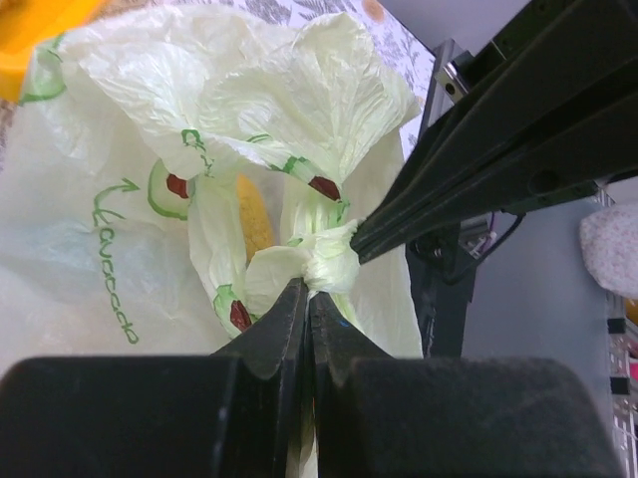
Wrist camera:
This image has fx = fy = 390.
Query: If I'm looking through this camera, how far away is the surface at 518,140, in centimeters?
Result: 13.0 centimeters
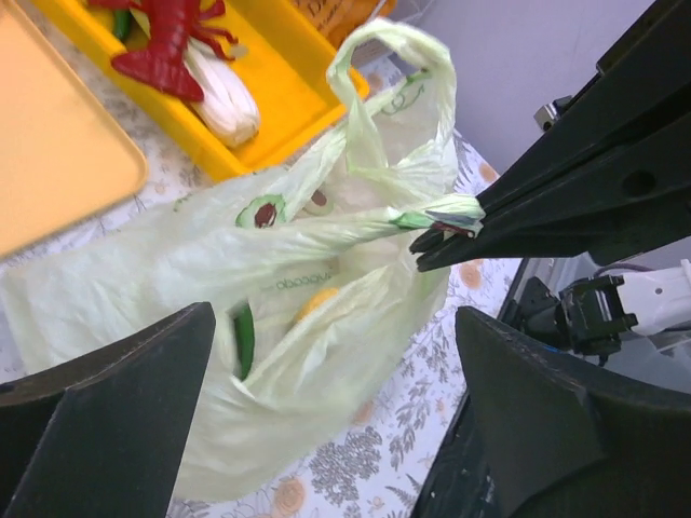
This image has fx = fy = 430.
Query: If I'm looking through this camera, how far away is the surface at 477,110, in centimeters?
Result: 71.3 centimeters
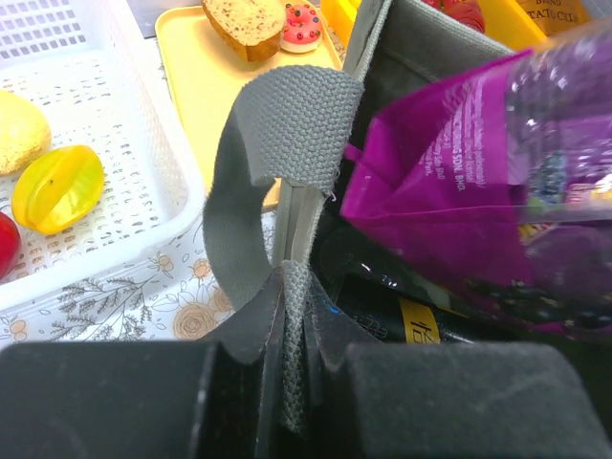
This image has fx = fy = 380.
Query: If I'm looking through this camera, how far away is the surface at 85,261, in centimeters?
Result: 27.3 centimeters
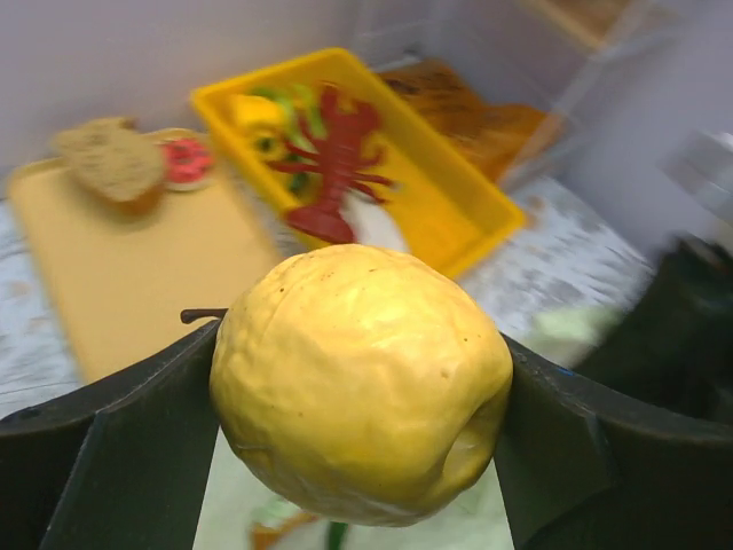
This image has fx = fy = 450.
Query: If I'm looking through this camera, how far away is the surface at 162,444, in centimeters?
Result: 9.6 centimeters
